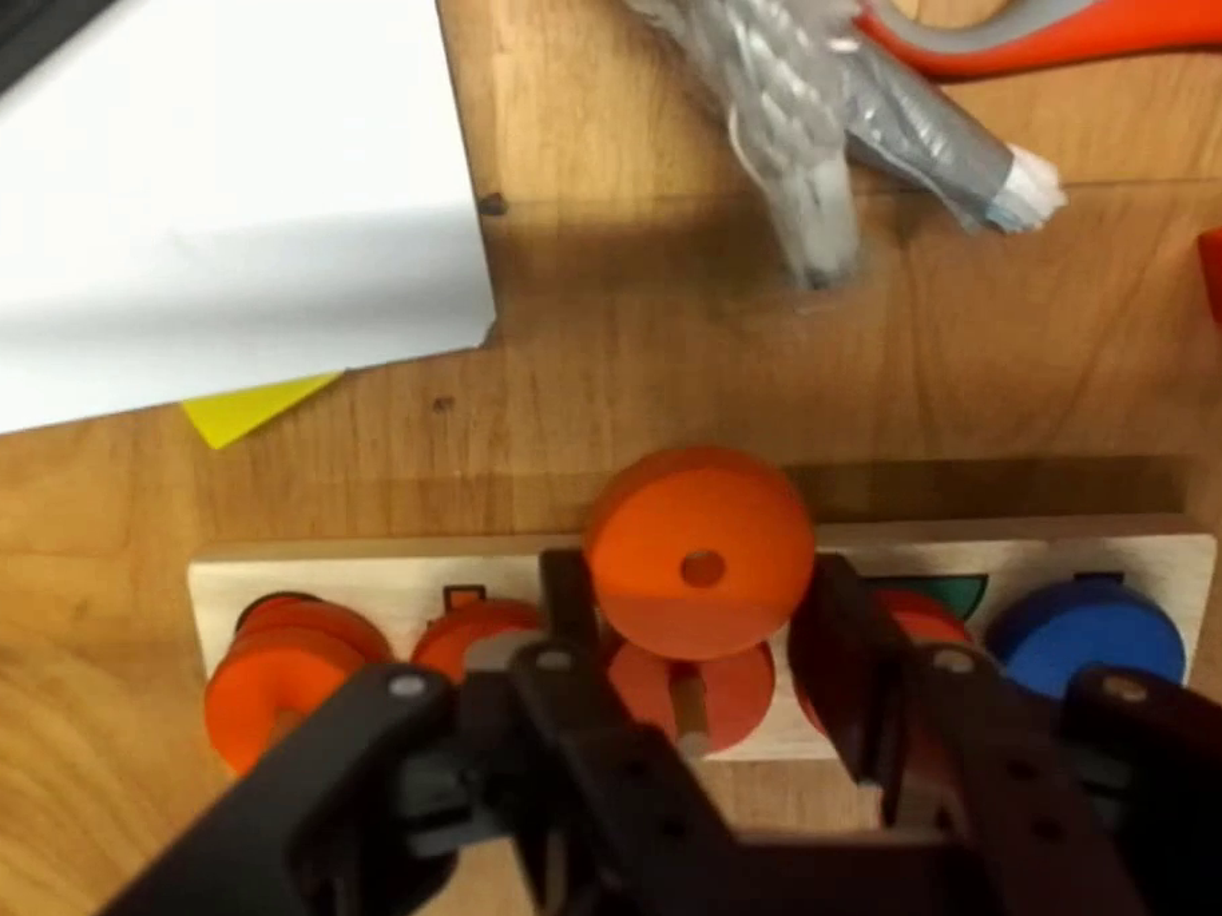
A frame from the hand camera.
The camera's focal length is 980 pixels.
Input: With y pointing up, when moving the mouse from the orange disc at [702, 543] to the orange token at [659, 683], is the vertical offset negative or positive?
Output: Negative
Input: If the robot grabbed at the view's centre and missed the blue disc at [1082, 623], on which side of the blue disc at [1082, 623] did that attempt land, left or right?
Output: Left
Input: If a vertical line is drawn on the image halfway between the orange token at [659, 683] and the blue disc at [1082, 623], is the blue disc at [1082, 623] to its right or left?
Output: Right
